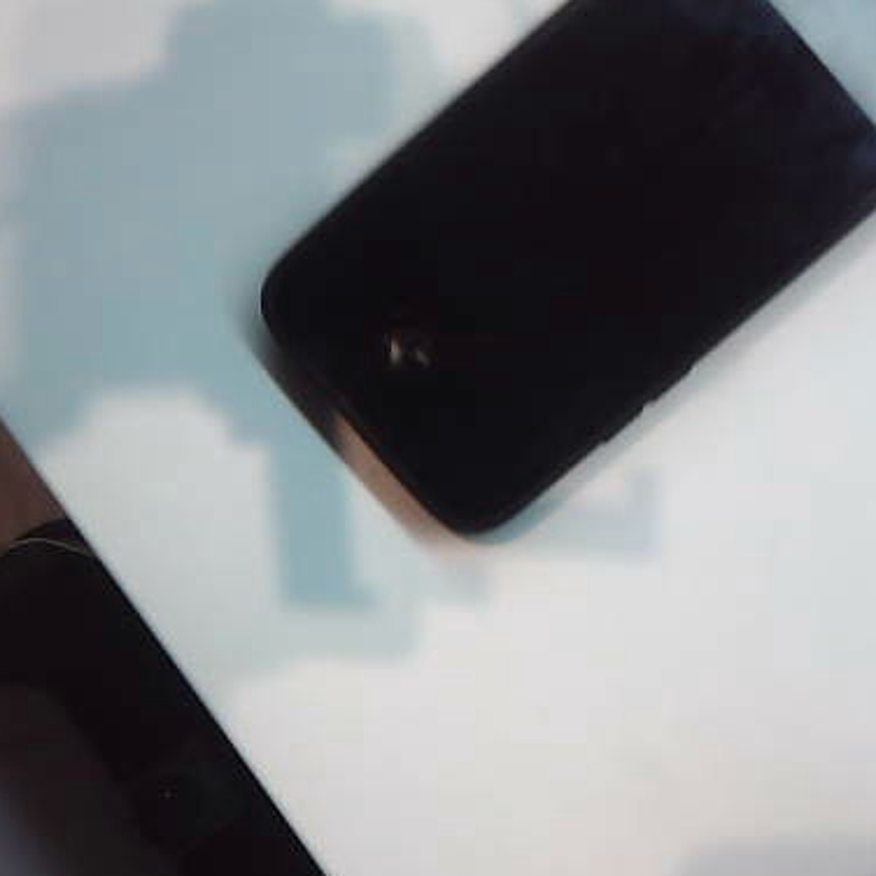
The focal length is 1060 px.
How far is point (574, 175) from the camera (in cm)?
23.9
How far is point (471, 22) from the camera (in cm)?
25.5
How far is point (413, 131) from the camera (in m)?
0.254
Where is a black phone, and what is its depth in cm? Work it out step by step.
Position in the image: (672, 147)
Edge pixels: (512, 53), (743, 318)
Size in the image = sqrt((743 - 512)^2 + (318 - 53)^2) = 352 px
Real size: about 8.0 cm
Depth = focal length * real size / size in the image = 1060 * 8.0 / 352 = 24.1 cm
